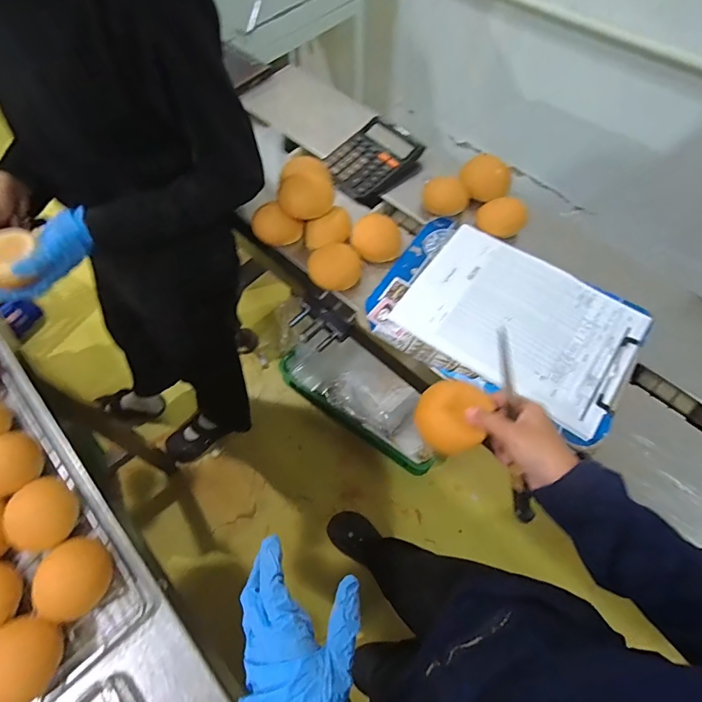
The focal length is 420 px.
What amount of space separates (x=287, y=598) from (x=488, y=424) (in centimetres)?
23.4

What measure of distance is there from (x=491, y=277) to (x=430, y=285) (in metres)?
0.088

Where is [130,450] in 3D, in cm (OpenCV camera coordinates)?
(-60.8, 27.5, 116.4)

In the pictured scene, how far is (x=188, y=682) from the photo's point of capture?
1.481 ft

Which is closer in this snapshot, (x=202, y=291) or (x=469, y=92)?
(x=202, y=291)

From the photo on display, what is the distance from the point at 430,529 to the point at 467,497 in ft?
0.498

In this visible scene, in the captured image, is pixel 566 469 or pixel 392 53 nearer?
pixel 566 469

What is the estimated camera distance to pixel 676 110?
1216 mm

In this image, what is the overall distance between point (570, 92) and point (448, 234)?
1113 mm

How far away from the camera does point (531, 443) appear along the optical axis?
0.387 metres

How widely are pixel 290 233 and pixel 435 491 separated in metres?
0.998

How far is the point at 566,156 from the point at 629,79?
1.031 ft

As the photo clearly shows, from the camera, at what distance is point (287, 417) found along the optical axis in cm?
142.7

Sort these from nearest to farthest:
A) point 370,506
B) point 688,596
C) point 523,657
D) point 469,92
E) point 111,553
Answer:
point 688,596, point 523,657, point 111,553, point 370,506, point 469,92

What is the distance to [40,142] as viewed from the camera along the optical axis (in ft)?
1.890

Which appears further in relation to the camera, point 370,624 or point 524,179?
point 524,179

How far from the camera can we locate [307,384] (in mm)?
1463

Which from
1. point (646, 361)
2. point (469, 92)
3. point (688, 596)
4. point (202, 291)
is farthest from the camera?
point (469, 92)

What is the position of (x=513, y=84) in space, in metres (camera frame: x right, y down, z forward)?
(0.557, -0.914, 1.473)

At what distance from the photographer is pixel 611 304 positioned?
1.956ft

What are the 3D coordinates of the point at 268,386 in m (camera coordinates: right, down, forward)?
(-0.301, 0.132, 1.536)

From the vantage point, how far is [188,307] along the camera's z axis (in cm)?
82.6

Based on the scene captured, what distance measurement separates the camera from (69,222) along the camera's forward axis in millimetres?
538
